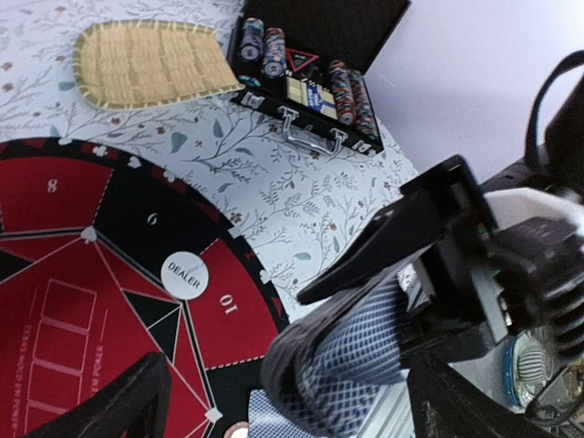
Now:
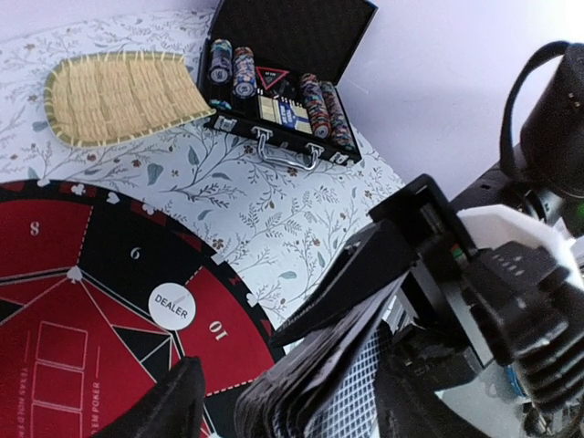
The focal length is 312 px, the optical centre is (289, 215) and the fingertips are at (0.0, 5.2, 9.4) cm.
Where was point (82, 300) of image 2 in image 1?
[94, 261]
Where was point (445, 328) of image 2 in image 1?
[462, 304]
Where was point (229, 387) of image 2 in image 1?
[234, 362]
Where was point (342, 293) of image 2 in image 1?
[372, 256]
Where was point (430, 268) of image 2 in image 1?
[456, 240]
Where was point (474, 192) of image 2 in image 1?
[500, 181]
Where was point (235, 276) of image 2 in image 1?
[251, 251]
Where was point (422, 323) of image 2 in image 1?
[439, 300]
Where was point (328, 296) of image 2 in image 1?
[359, 257]
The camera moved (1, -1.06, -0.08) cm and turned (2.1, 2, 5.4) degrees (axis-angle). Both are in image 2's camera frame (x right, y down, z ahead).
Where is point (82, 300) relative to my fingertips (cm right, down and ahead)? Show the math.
In image 1: (94, 261)
Lens distortion: too large to triangulate
Estimated depth: about 23.4 cm
Right of the camera: about -18.9 cm
Down from the camera: about 7.8 cm
From the fingertips = (right, down, depth) - fingertips = (-18.9, 7.8, 23.4) - (0.0, 5.2, 9.4) = (-18.9, 2.6, 14.0) cm
Between the fingers? no
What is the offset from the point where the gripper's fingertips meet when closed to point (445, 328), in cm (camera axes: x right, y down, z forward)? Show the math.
In image 1: (462, 304)
Lens distortion: too large to triangulate
Estimated depth: about 13.3 cm
Right of the camera: about 7.7 cm
Down from the camera: about 5.5 cm
From the fingertips = (right, down, depth) - fingertips = (7.7, 5.5, 13.3) - (0.0, 5.2, 9.4) = (7.7, 0.3, 3.9) cm
Between the fingers? no
